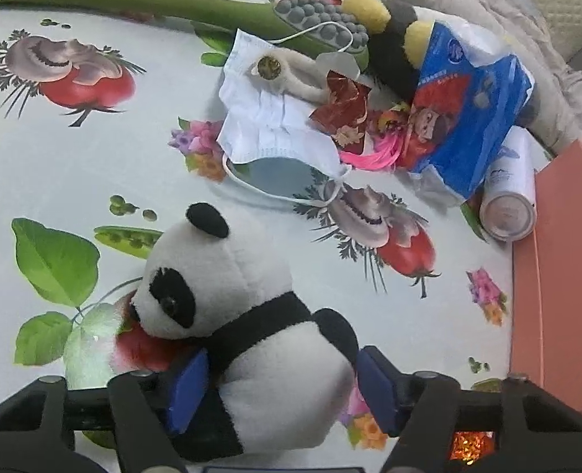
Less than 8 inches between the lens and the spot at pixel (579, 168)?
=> No.
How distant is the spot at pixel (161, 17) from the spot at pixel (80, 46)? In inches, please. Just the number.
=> 3.8
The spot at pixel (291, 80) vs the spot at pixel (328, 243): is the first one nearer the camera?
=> No.
